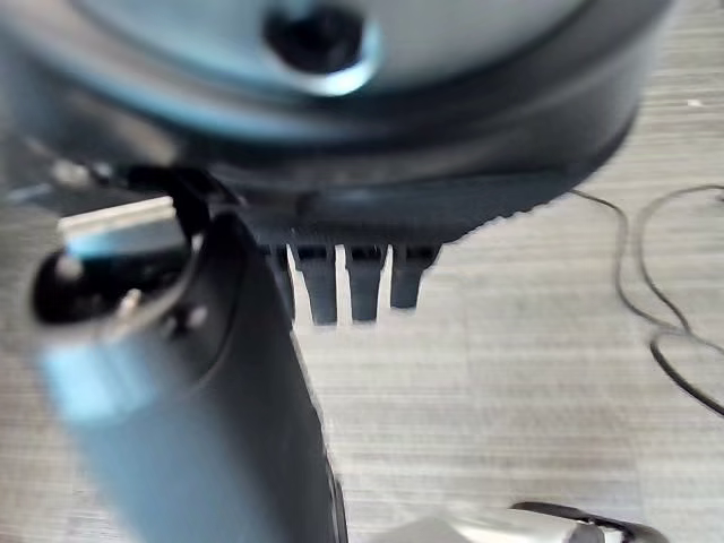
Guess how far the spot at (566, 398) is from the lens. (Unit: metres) Around 0.61 m
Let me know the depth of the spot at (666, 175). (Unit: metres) Around 0.68 m
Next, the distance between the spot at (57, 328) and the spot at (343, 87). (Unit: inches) Around 2 in
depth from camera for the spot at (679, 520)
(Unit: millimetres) Around 541 mm
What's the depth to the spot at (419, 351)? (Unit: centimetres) Around 69 cm
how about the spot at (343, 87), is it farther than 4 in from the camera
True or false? False
